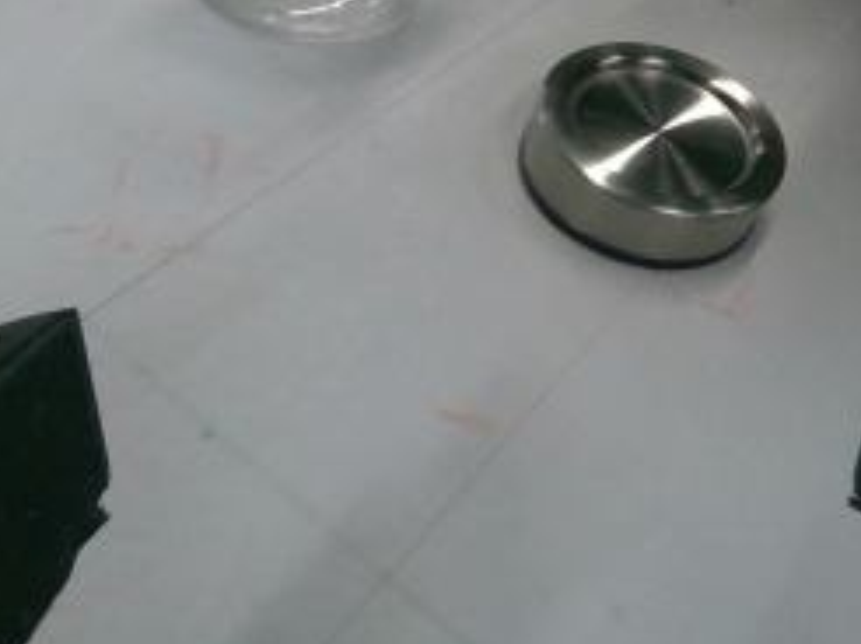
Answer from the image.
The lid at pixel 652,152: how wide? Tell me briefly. Around 2.7 inches, I'd say.
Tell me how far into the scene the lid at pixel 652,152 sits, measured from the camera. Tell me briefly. Somewhere near 8.3 inches.
